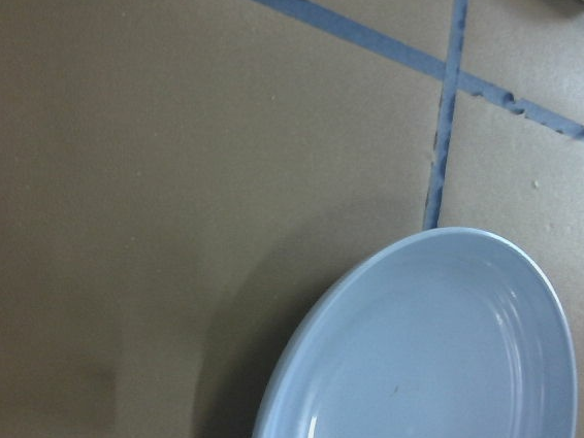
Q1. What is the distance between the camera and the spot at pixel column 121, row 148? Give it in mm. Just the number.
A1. 167

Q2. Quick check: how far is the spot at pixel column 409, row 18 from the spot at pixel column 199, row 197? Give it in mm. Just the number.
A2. 137

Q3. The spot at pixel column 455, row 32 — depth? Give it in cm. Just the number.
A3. 25.0

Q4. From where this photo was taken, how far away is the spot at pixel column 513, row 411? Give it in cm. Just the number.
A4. 27.1

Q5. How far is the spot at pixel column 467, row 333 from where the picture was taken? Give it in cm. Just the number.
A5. 25.1

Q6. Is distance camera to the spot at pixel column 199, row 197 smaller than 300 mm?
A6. Yes.

